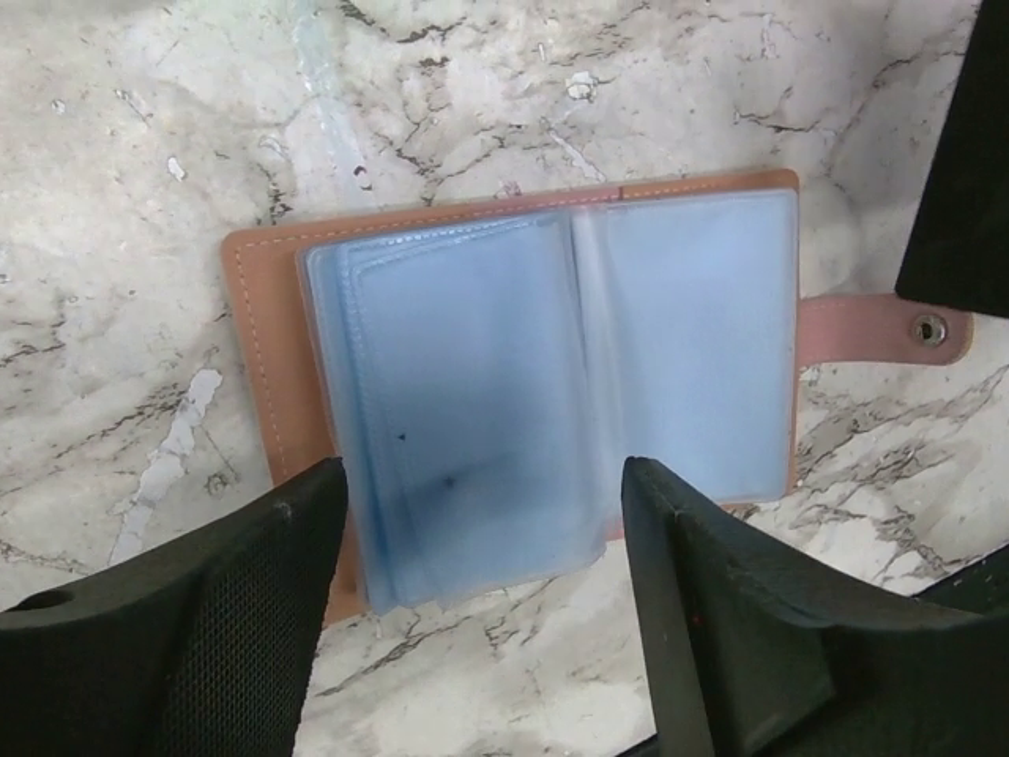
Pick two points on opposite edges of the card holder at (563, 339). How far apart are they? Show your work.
Real size ≈ 9.6 cm
Opposite edges: (546, 213), (602, 551)
Size in pixels = sqrt((602 - 546)^2 + (551 - 213)^2) = 343 px
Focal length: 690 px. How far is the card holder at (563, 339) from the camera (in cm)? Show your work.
Depth = focal length * real size / size in pixels = 690 * 9.6 / 343 = 19.3 cm
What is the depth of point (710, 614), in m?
0.087
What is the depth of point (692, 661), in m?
0.095
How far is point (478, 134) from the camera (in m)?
0.169
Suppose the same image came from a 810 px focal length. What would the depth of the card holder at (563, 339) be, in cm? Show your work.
Depth = focal length * real size / size in pixels = 810 * 9.6 / 343 = 22.7 cm
